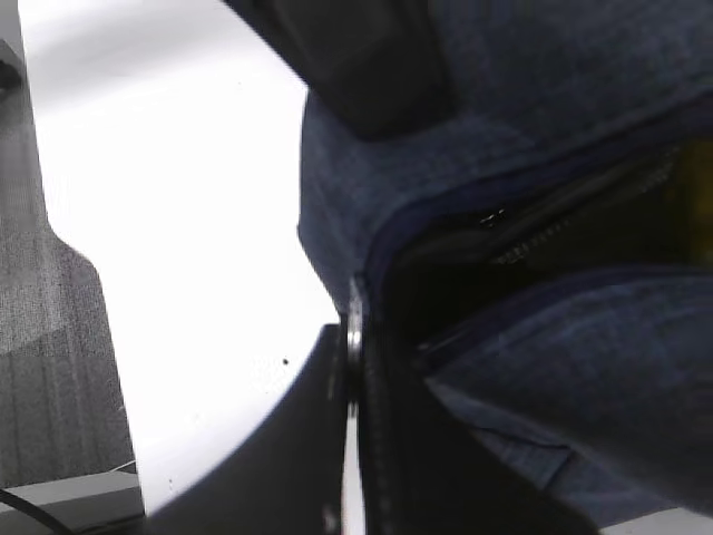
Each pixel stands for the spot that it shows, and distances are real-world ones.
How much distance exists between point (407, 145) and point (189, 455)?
21.8 cm

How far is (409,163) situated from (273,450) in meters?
0.067

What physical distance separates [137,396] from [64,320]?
1.053 m

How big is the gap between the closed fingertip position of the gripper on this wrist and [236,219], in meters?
0.233

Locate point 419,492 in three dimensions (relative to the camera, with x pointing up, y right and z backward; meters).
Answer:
(-0.028, 0.007, -0.063)

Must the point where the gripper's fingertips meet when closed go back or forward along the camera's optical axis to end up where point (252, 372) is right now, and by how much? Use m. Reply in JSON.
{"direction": "forward", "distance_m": 0.165}

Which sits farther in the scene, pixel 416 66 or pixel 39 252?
pixel 39 252

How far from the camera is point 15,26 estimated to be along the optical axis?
2.141 feet

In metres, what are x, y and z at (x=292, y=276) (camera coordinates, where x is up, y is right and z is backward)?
(-0.017, -0.038, -0.311)

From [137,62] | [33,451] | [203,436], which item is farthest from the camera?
[33,451]

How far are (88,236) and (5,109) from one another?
1.554 metres

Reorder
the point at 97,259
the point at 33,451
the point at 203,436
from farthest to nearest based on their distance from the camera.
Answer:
the point at 33,451 > the point at 97,259 > the point at 203,436

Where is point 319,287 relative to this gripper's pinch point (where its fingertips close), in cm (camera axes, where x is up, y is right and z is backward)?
(0.3, -2.1, -18.3)

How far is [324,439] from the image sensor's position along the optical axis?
0.248ft

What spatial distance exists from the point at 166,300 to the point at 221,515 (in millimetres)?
277

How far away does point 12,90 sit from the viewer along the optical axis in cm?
162.8

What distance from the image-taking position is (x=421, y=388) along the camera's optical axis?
0.090 metres

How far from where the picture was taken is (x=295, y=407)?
0.084 meters

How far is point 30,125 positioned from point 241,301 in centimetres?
153.4

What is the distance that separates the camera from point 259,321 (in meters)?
0.300

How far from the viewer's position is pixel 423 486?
0.064 meters

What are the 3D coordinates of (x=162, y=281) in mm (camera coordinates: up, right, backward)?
(-20, -116, -324)

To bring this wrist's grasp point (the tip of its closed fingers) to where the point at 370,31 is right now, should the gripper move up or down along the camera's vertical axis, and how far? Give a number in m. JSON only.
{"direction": "up", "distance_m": 0.067}

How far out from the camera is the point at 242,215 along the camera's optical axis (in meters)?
0.338

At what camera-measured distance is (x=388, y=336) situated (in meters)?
0.109

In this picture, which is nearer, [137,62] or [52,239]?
[137,62]
